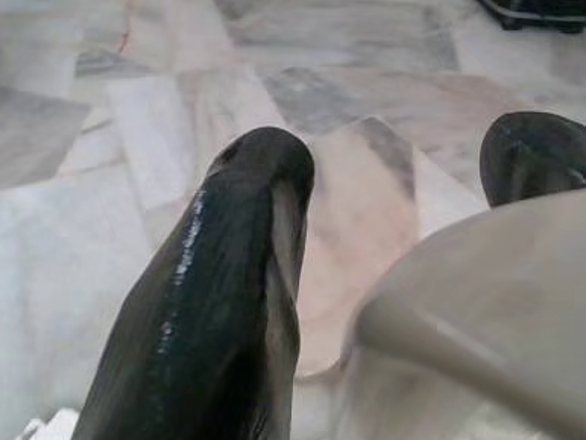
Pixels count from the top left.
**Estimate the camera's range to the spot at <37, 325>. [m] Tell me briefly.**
I'd estimate 0.896 m.

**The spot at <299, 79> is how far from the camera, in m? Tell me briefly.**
It's about 1.284 m away.

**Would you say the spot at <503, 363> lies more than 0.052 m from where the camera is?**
Yes

